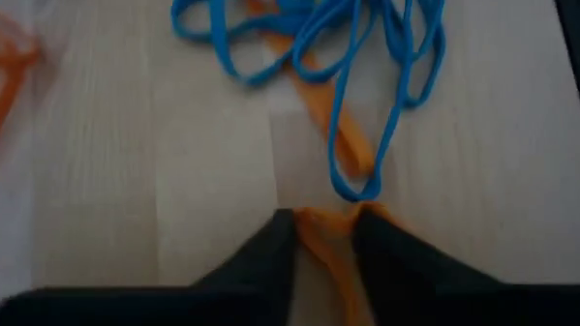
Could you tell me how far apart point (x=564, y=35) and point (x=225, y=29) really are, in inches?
4.4
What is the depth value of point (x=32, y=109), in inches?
4.0
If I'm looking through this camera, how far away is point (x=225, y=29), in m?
0.097
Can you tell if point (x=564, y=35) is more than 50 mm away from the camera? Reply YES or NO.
YES
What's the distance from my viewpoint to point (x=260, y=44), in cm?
9.9
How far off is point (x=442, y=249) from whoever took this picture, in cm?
8.9
